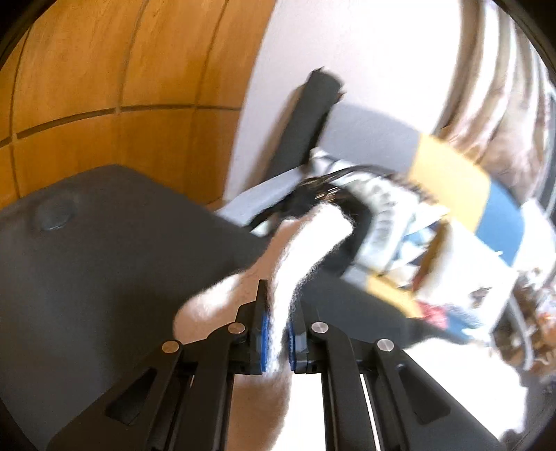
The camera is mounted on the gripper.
What's the distance to the point at x=349, y=282 from the camera position in centimetres? Format: JSON
=> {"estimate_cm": 31.4}
Estimate how far from the lens the point at x=434, y=254 is. (in centimetres) Format: JSON
=> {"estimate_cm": 62.1}
Distance of the point at x=359, y=301 from camera < 40 centimetres? Format: JSON
=> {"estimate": true}
Let me know the depth of the point at x=304, y=69. (in centimetres) Format: JSON
=> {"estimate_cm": 86.7}
What depth would a depth sensor at the camera report for the point at x=251, y=115 in centimetres? Format: JSON
=> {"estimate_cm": 110.2}
